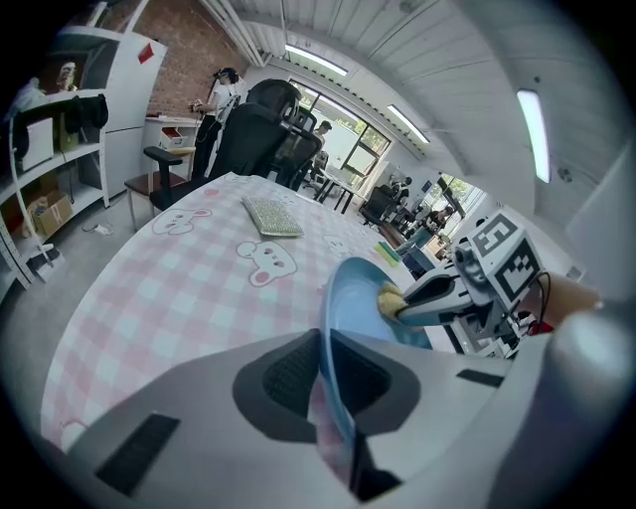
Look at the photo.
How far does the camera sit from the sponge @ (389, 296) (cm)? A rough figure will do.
20 centimeters

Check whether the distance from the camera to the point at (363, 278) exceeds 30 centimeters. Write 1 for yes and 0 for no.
0

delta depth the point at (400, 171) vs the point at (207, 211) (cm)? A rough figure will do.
355 centimeters

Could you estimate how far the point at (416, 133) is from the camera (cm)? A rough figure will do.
229 centimeters

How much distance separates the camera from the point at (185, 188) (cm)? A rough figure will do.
75 centimeters

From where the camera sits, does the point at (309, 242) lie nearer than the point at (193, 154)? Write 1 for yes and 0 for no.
1

